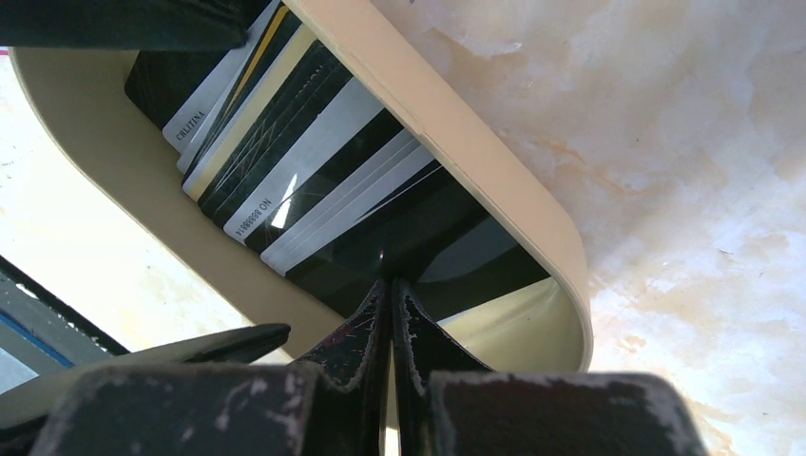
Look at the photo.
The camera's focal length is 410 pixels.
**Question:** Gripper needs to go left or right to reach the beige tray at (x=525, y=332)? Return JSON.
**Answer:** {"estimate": "right"}

